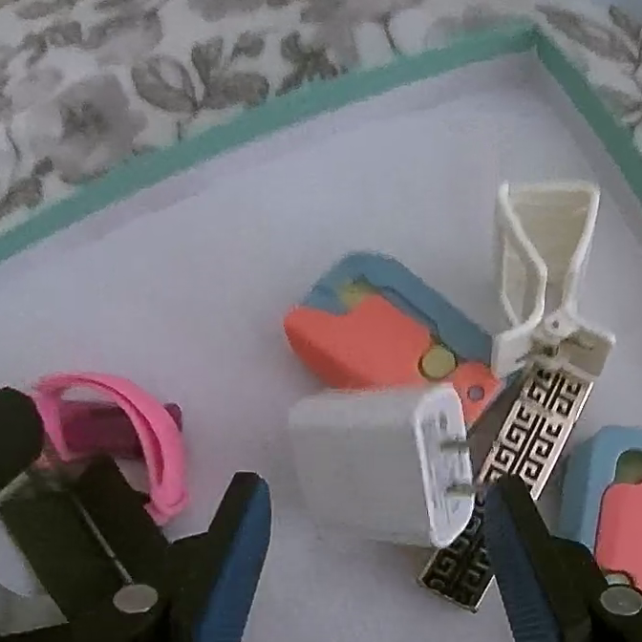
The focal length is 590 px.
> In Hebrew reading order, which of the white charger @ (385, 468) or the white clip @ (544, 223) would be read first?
the white clip
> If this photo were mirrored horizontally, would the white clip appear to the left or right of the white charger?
left
